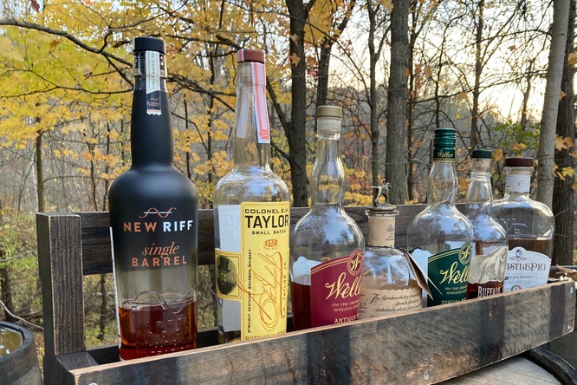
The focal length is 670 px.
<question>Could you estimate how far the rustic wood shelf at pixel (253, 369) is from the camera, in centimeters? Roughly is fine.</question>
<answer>80 cm.</answer>
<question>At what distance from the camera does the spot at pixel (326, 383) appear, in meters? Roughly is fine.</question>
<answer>0.87 m.</answer>
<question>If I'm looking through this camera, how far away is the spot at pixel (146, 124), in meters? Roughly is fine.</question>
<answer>0.80 m.</answer>
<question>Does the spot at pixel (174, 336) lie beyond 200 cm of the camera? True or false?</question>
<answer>False.</answer>
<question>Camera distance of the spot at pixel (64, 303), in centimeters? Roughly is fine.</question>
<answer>80 cm.</answer>
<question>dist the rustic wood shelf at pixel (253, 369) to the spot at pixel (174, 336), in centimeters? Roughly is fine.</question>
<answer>12 cm.</answer>
